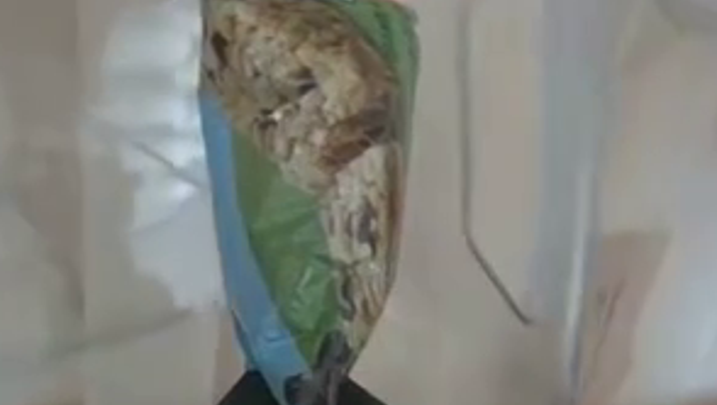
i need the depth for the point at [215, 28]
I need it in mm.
About 94 mm.

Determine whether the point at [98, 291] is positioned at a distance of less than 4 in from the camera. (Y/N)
N.

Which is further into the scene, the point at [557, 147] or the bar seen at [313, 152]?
The point at [557, 147].

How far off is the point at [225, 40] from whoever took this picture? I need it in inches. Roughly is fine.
About 4 in.

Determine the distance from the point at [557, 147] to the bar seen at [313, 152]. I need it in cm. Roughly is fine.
About 21 cm.

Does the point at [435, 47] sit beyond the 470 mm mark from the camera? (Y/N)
N.

